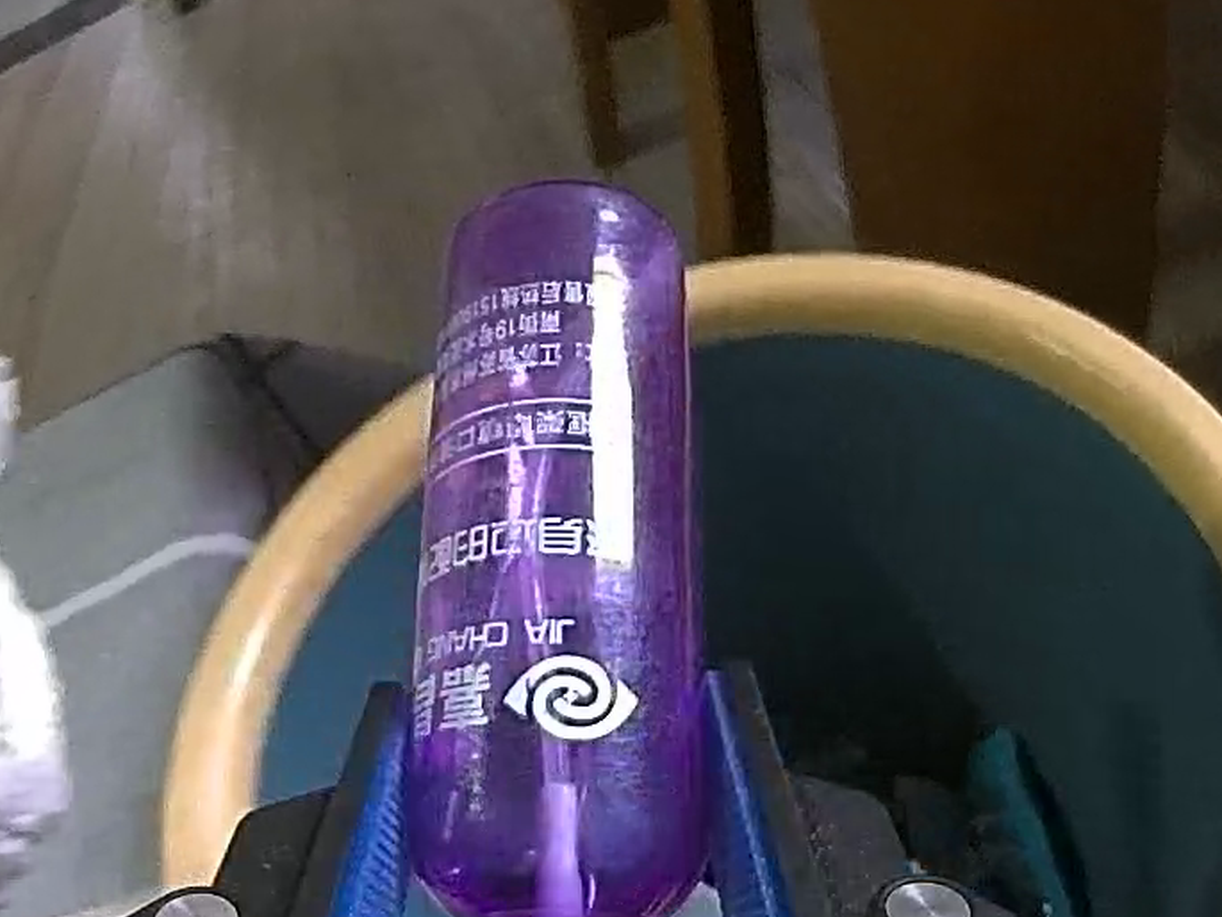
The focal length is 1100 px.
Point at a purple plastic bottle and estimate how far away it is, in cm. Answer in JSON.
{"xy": [559, 834], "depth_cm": 9.7}
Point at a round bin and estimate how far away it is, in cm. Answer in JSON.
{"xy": [974, 520], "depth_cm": 30.1}
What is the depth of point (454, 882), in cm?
9.8
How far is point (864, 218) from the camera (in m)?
0.424
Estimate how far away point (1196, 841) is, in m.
0.212
